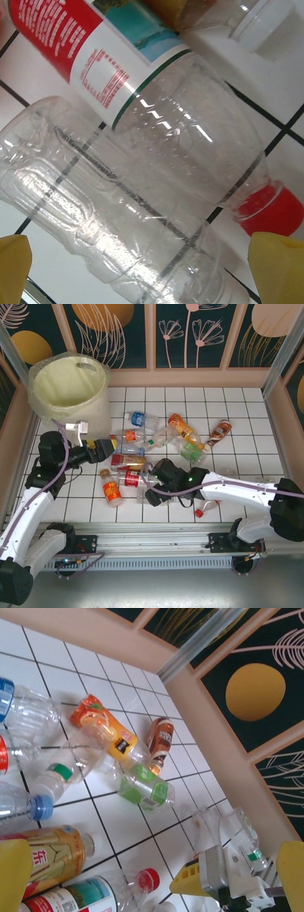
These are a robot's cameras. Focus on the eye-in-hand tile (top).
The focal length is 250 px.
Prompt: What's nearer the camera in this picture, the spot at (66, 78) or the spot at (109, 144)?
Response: The spot at (66, 78).

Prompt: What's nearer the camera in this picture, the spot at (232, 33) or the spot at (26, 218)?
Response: The spot at (232, 33).

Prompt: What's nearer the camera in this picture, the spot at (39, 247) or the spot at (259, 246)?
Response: The spot at (259, 246).

